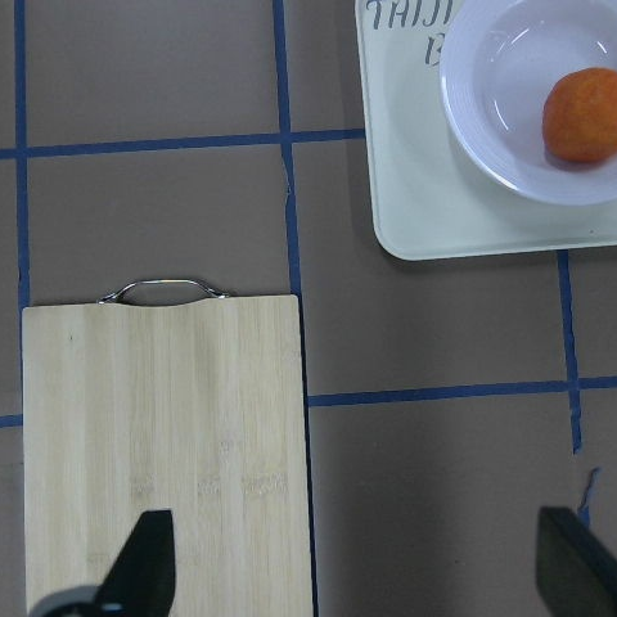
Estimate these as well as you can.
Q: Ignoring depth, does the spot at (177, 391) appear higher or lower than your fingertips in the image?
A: higher
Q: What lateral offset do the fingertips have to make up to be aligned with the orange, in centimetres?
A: right 21.2
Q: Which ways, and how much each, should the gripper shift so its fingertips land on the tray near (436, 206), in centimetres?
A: right 10.3; up 10.8; forward 38.9
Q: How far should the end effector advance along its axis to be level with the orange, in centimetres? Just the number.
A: 33.6
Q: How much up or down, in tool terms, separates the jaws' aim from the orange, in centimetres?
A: up 18.1
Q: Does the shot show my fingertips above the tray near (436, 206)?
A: no
